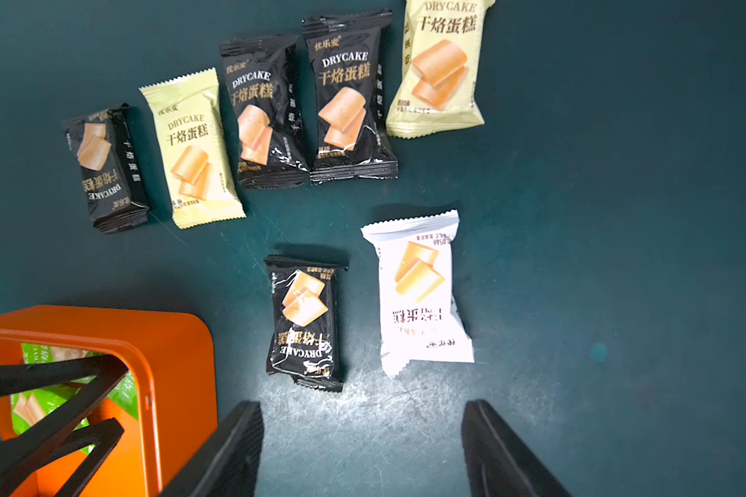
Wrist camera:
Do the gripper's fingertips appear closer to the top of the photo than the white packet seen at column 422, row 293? No.
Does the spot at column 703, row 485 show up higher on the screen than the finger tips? No.
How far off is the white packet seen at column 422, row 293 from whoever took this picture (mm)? It's 189 mm away.
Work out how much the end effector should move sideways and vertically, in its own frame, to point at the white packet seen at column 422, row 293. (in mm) It's 43 mm right and 21 mm down.
